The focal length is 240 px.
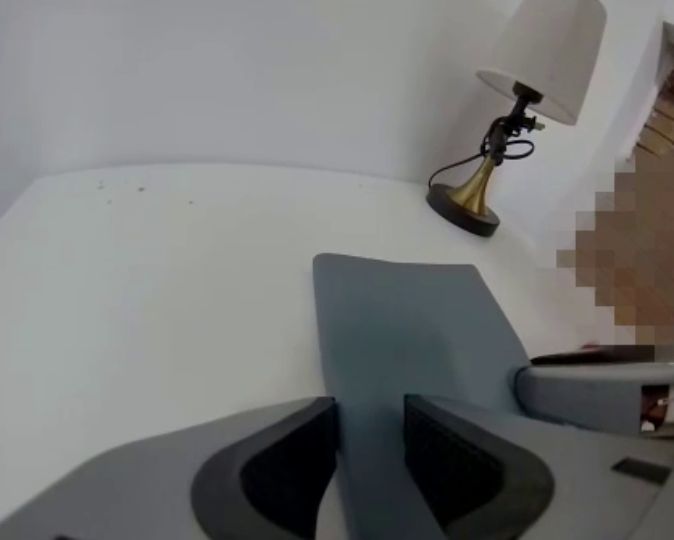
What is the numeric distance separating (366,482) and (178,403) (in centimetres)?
10.0

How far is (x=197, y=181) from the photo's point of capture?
25.1 cm

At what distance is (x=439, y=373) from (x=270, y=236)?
169mm

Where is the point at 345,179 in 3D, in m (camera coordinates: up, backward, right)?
(0.135, -0.352, 0.011)

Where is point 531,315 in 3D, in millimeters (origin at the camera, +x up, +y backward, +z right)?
(-50, -212, 208)

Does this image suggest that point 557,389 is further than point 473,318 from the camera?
No

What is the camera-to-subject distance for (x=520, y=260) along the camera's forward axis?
0.316m

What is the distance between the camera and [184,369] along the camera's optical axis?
0.362ft

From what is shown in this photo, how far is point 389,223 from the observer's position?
0.281 metres

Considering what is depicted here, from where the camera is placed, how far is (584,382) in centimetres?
7.6

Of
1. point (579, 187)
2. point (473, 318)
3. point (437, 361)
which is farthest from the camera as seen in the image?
point (579, 187)

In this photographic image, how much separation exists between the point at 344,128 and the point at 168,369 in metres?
0.348

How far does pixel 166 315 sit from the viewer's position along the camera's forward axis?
130 mm

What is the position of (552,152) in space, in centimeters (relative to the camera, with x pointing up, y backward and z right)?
(29.0, -41.7, 50.7)

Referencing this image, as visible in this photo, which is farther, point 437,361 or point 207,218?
point 207,218

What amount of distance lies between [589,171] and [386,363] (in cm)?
65.4

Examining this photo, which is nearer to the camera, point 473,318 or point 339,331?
point 339,331

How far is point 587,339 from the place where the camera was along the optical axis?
206mm

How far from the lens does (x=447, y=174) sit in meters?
0.442

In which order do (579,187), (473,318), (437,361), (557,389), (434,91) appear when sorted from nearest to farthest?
(557,389)
(437,361)
(473,318)
(434,91)
(579,187)

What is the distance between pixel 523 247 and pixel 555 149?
0.313 meters

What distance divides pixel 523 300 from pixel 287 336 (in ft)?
0.842

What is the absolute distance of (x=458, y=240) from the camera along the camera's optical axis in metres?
0.298
